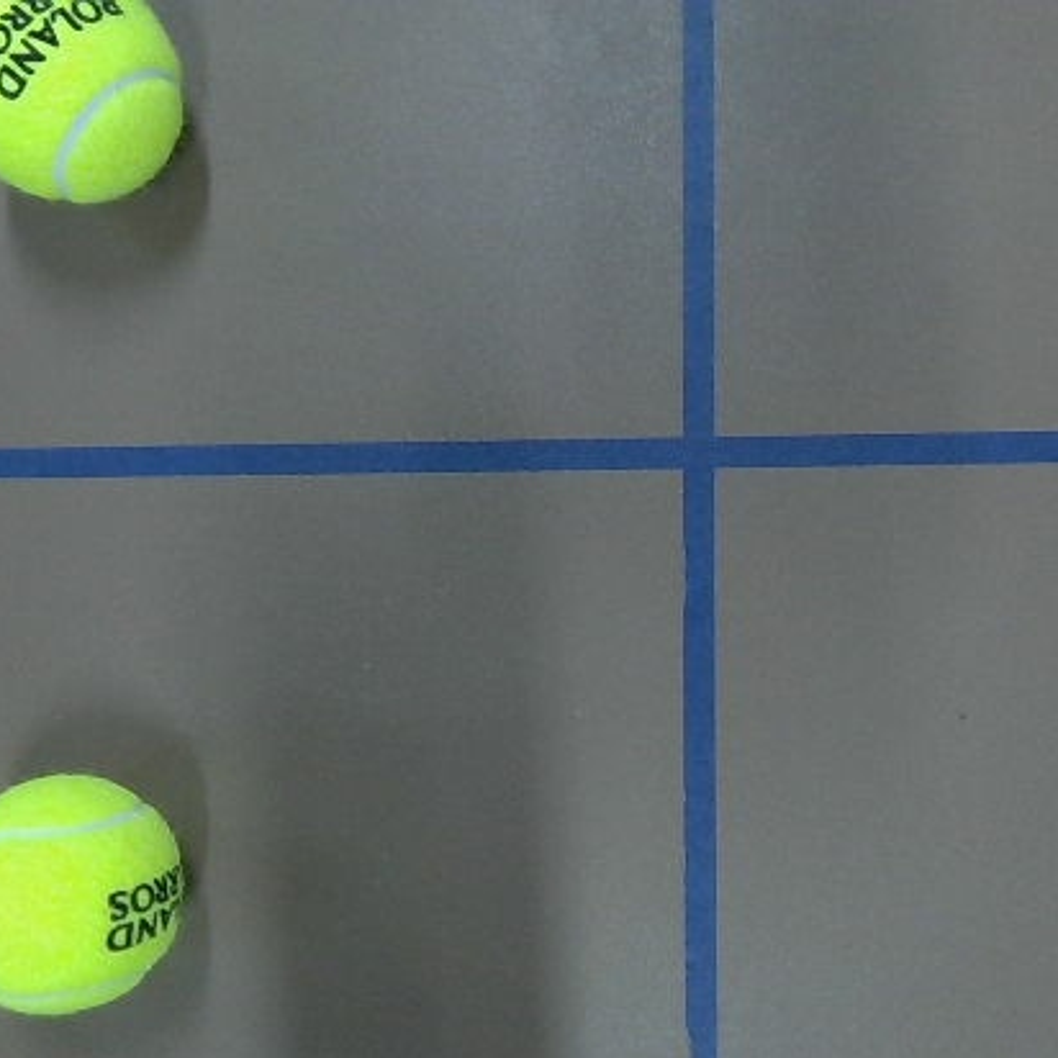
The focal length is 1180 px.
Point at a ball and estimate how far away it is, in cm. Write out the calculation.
Location: (62, 874)
Edge pixels: (60, 776), (60, 1013)
Size in the image = 1013 − 776 = 237 px
Actual size ≈ 6.6 cm
Distance from the camera = focal length × actual size / size in the image = 1180 × 6.6 / 237 = 32.9 cm
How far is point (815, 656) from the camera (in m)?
0.376
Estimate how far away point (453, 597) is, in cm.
38.4
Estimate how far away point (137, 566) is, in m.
0.392
